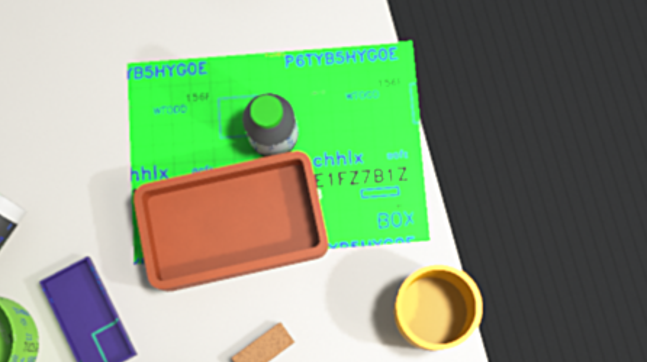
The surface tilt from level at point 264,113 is 0 degrees.
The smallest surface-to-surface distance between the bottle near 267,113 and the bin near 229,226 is 0.2 inches.
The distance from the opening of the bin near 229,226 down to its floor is 1.4 inches.
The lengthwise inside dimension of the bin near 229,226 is 6.5 inches.
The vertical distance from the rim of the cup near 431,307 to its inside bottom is 3.3 inches.
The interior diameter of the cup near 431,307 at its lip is 2.8 inches.
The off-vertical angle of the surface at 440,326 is 90 degrees.
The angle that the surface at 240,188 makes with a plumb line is 90 degrees.
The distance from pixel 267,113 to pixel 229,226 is 5.7 inches.
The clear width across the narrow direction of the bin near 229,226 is 3.6 inches.
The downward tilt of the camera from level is 80 degrees.
